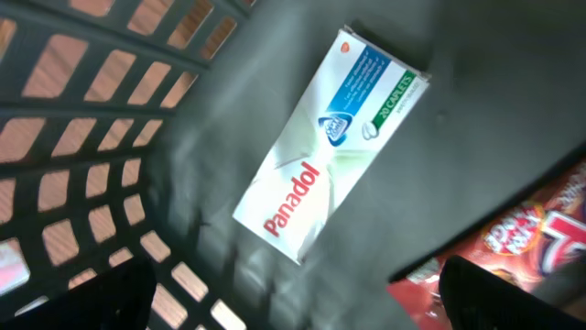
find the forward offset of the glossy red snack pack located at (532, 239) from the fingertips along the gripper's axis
51 mm
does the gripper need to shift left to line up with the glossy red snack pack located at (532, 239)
No
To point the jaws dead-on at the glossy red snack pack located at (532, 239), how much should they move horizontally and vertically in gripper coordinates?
125 mm right, 30 mm down
